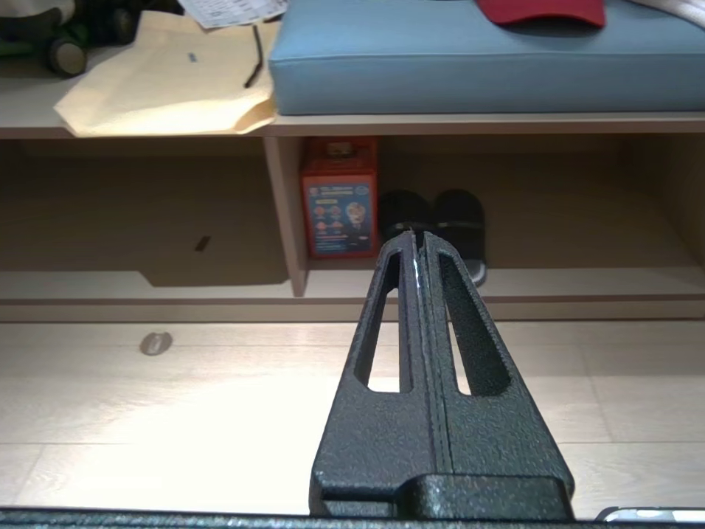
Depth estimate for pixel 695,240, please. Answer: 0.924 metres.
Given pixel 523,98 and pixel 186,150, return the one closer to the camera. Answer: Pixel 523,98.
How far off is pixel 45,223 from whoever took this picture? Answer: 1.102 metres.
